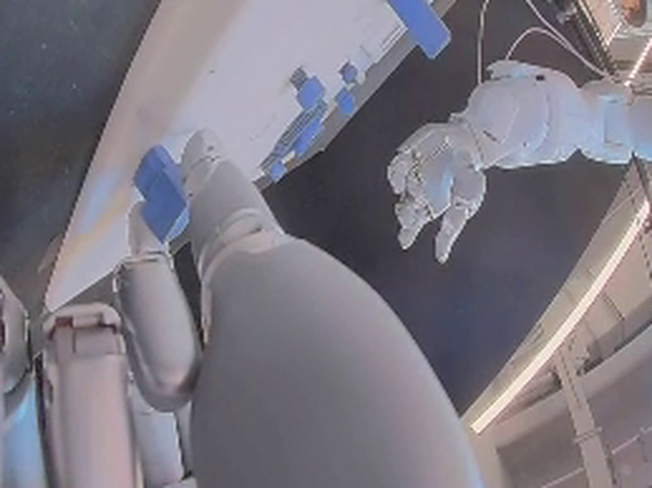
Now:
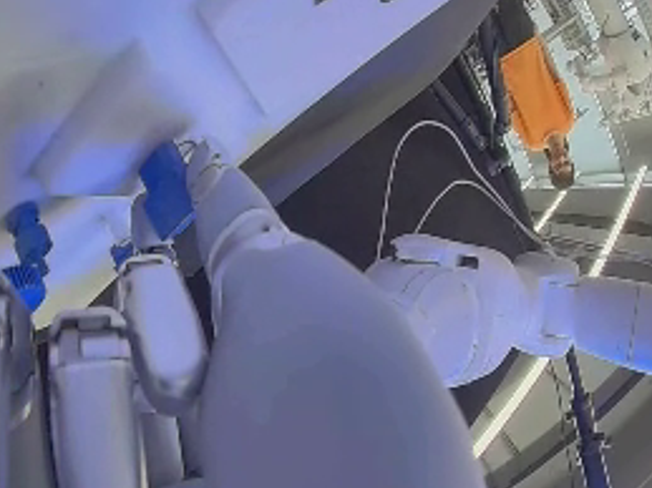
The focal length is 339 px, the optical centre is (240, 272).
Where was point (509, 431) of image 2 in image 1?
[610, 294]
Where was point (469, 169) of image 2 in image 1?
[538, 20]
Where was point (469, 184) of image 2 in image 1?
[540, 31]
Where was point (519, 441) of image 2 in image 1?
[622, 306]
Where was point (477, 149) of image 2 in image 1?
[545, 2]
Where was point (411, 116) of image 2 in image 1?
out of view
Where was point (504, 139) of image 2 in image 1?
out of view
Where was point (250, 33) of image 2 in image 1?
out of view
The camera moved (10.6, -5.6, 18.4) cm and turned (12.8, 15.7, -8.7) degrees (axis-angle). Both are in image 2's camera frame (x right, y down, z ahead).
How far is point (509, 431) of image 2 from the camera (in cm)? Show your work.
In image 1: (610, 294)
Lens distortion: too large to triangulate
Estimated depth ≈ 267.3 cm
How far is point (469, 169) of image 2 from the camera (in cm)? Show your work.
In image 1: (538, 20)
Lens distortion: too large to triangulate
Estimated depth ≈ 59.7 cm
